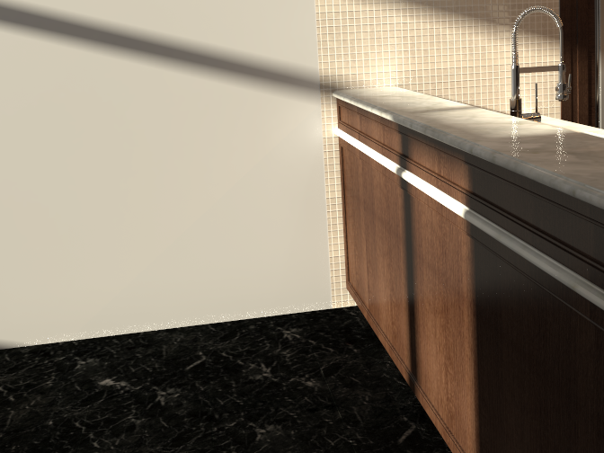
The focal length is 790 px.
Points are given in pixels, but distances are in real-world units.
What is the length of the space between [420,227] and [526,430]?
2.85ft

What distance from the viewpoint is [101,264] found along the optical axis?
12.5ft

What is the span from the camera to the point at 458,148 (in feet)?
6.79

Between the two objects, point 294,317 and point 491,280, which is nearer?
point 491,280

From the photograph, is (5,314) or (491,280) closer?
(491,280)

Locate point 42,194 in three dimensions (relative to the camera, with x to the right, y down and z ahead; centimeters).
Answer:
(-118, -15, 371)

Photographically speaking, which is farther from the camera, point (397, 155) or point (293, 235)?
point (293, 235)

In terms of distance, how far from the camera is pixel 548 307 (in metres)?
1.68

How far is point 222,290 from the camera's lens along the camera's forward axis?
12.9 ft

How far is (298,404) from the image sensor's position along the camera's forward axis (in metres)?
3.08

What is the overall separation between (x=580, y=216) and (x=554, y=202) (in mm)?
110

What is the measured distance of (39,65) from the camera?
3.57 metres

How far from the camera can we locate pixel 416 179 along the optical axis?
252 cm

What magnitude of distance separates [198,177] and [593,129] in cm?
181

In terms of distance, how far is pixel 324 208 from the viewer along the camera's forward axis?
12.9 ft

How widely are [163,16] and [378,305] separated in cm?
162

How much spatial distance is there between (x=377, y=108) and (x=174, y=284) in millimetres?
1485

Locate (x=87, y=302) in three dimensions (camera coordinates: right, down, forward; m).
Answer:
(-1.00, 0.35, 3.85)

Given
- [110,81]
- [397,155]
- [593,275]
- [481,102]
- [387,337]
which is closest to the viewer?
[593,275]

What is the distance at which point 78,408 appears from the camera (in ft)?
10.5

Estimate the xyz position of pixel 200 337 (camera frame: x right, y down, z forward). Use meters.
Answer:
(-0.47, 0.51, 3.80)

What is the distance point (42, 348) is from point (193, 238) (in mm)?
839

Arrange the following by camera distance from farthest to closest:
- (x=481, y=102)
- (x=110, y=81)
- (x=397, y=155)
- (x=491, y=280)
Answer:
1. (x=481, y=102)
2. (x=110, y=81)
3. (x=397, y=155)
4. (x=491, y=280)
